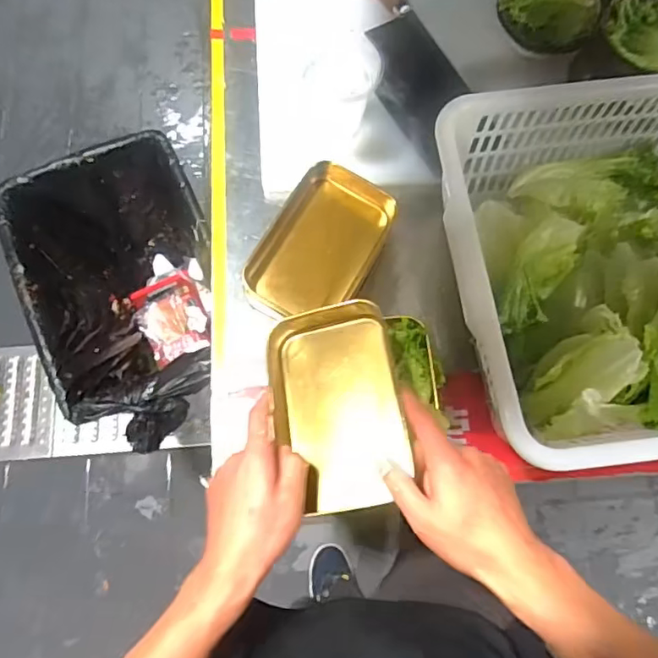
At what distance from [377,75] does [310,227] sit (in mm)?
200

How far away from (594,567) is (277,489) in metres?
1.360

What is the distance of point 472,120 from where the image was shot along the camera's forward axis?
60.8 centimetres

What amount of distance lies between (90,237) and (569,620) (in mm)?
1083

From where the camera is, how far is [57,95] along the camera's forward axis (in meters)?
1.785

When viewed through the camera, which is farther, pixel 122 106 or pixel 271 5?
pixel 122 106

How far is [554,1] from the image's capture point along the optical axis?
767 millimetres

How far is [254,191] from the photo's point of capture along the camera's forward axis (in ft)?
2.435

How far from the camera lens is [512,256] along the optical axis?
0.562 meters

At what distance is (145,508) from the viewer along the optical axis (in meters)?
1.377

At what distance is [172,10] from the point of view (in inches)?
73.63

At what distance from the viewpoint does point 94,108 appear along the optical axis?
179.4cm

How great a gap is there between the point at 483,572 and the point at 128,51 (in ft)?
6.435

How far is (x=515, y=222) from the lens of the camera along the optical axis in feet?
1.911

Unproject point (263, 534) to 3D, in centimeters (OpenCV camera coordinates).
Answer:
(-4.8, 15.0, 39.9)

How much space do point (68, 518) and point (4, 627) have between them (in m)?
0.285

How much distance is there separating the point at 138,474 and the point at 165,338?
1.267 feet

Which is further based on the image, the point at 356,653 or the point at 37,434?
the point at 37,434

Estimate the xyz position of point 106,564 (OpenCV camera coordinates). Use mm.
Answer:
(-543, 573, 1337)

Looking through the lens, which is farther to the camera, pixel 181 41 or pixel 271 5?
pixel 181 41

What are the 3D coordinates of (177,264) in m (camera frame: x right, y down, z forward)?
(-0.366, -0.156, 1.322)

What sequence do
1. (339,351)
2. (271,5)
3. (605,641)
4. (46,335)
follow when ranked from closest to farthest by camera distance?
(605,641) → (339,351) → (271,5) → (46,335)

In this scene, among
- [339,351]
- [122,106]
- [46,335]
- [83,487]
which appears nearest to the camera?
[339,351]
